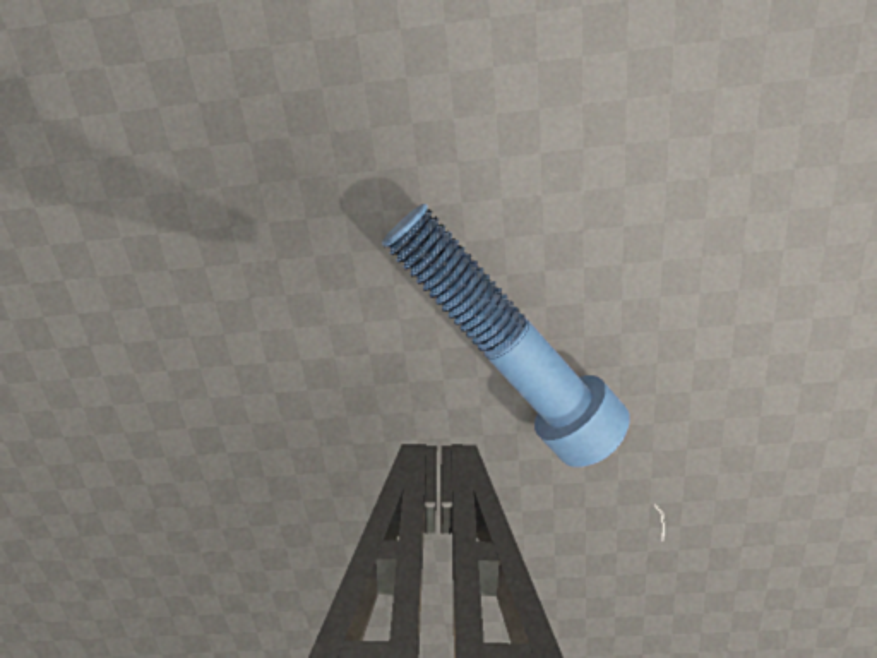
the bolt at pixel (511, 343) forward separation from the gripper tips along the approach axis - 2.0 inches
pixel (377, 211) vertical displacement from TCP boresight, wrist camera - 1.0 inches up
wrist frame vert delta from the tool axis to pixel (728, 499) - 2.8 inches down
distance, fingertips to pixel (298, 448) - 4.0 inches
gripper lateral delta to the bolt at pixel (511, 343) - 0.7 inches to the right
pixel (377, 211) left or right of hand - left
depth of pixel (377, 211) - 6.2 inches
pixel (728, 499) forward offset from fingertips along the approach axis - 2.7 inches
